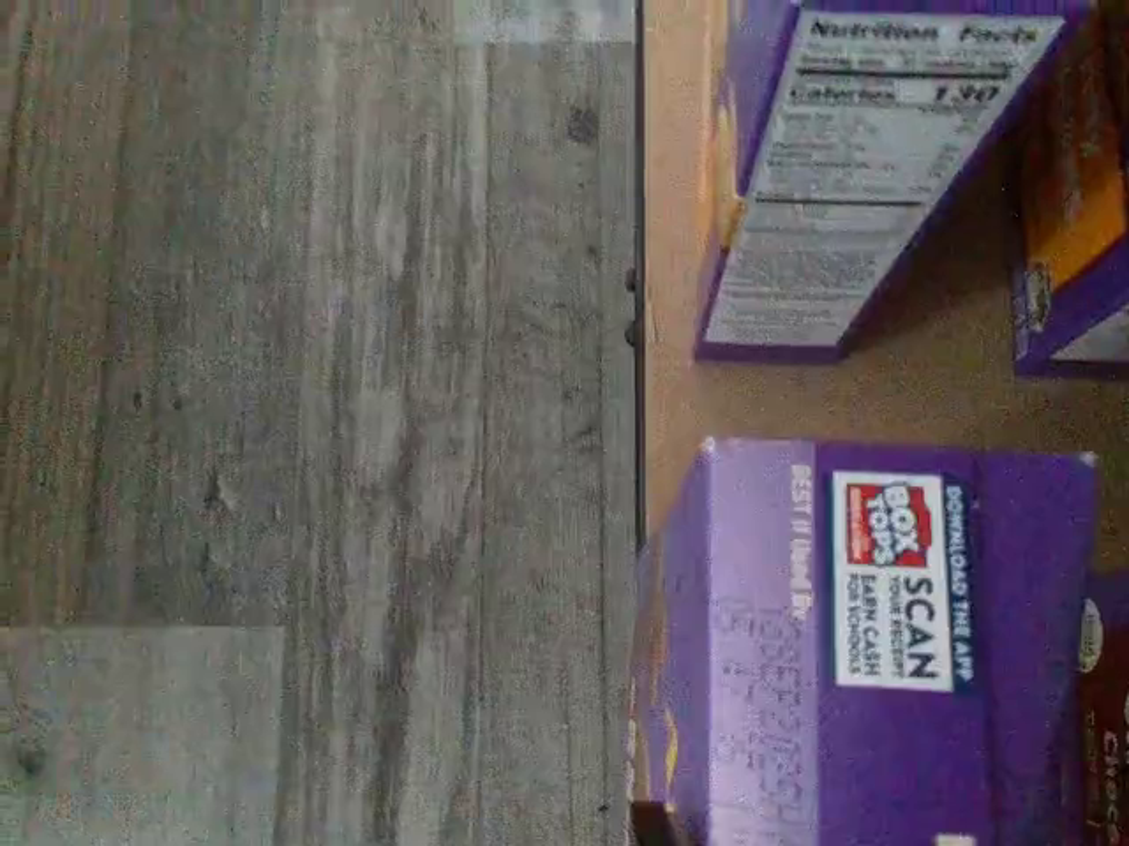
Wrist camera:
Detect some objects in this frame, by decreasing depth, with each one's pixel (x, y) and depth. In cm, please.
1. purple cardboard box: [1071, 282], 30.9 cm
2. purple cardboard box: [840, 129], 20.3 cm

